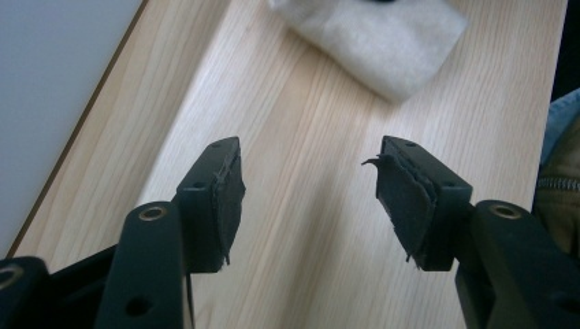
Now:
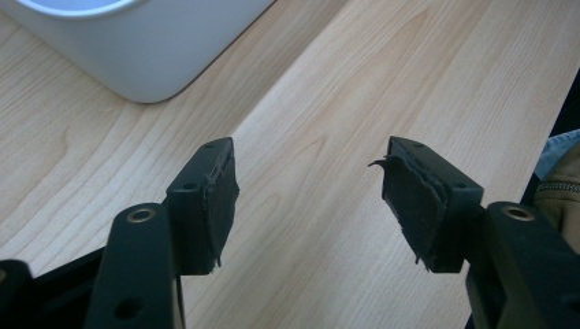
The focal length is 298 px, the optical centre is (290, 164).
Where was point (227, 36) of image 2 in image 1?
[21, 198]
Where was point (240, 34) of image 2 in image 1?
[56, 170]
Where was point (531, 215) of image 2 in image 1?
on the gripper
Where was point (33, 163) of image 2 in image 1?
out of view
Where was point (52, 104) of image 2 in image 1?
out of view
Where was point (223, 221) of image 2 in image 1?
on the gripper
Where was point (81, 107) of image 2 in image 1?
out of view
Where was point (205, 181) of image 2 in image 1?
on the gripper
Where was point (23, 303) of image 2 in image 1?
on the gripper
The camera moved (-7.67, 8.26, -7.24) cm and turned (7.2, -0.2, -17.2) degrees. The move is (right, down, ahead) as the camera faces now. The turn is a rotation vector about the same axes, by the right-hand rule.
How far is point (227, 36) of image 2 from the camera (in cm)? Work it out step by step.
In image 1: (21, 198)
Lens distortion: small
Without the rotation = (21, 198) rotated by (-7.2, 0.2, 17.2) degrees = (18, 154)
Shift in x = 18 - 227 = -209 px
Pixels from centre = 18 - 290 = -272 px
Depth = (focal length * move right - pixels from centre * move ahead) / shift = (298 * (-7.67) - (-272) * (-7.24)) / (-209) = (-2285.66 - 1969.28) / (-209) = -4254.94 / (-209) = 20.4 cm
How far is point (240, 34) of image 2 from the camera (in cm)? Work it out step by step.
In image 1: (56, 170)
Lens distortion: small
Without the rotation = (56, 170) rotated by (-7.2, 0.2, 17.2) degrees = (62, 138)
Shift in x = 62 - 240 = -178 px
Pixels from centre = 62 - 290 = -228 px
Depth = (focal length * move right - pixels from centre * move ahead) / shift = (298 * (-7.67) - (-228) * (-7.24)) / (-178) = (-2285.66 - 1650.72) / (-178) = -3936.38 / (-178) = 22.1 cm
